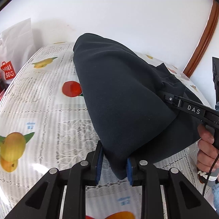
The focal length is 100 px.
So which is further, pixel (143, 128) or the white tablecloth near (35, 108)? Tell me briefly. Probably the white tablecloth near (35, 108).
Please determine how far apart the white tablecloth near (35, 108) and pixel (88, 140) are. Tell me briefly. About 11.2 cm.
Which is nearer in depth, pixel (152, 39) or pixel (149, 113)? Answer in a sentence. Pixel (149, 113) is closer.
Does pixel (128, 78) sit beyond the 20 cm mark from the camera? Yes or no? No
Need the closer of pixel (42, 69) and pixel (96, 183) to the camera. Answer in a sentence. The closer one is pixel (96, 183).
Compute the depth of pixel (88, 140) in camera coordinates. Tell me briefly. Approximately 13.6 cm.
